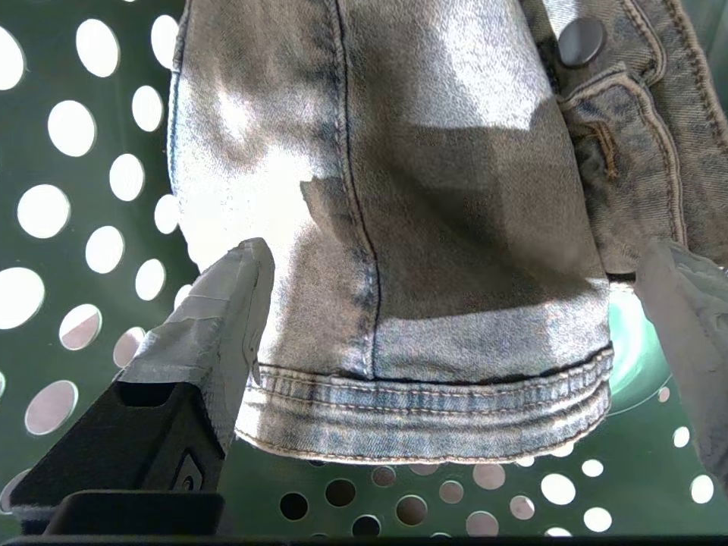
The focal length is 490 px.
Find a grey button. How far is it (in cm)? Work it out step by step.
Position in the image: (582, 36)
Edges: (558, 42), (603, 42)
Span in pixels = 603 − 558 = 45 px
Actual span ≈ 1.4 cm
Depth = focal length × actual span ÷ span in pixels = 490 × 1.4 ÷ 45 = 15.2 cm
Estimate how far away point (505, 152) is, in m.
0.142
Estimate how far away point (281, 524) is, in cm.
22.4
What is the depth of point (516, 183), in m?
0.146
